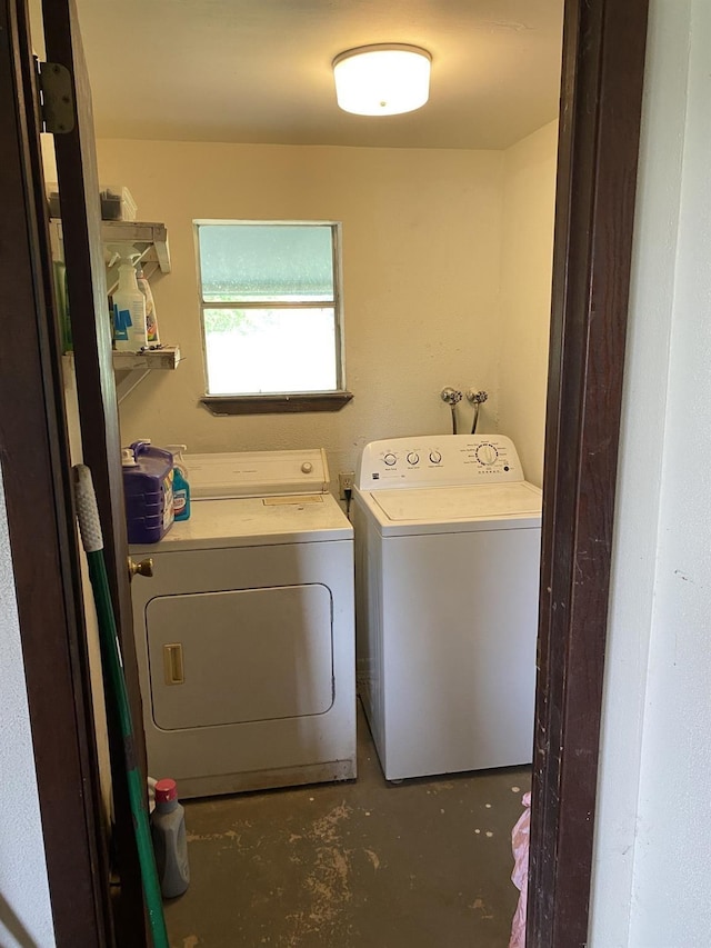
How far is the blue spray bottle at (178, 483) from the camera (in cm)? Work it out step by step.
Edge pixels: (176, 445), (183, 521)
Real size: about 25.1 cm
Size in the image = sqrt((183 - 176)^2 + (521 - 445)^2) = 76 px
Focal length: about 680 px
Depth = focal length * real size / size in the image = 680 * 25.1 / 76 = 224.6 cm
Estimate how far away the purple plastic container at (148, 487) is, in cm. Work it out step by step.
Edge pixels: (147, 441), (148, 545)
Real size: about 30.6 cm
Size in the image = sqrt((148 - 147)^2 + (545 - 441)^2) = 104 px
Depth = focal length * real size / size in the image = 680 * 30.6 / 104 = 200.1 cm
